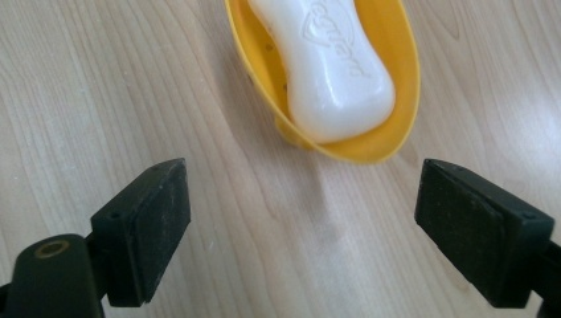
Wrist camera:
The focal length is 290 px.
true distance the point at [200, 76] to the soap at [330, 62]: 8.6 cm
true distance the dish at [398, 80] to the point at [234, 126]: 9.2 cm
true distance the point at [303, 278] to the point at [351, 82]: 11.3 cm
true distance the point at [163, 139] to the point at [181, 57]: 5.1 cm
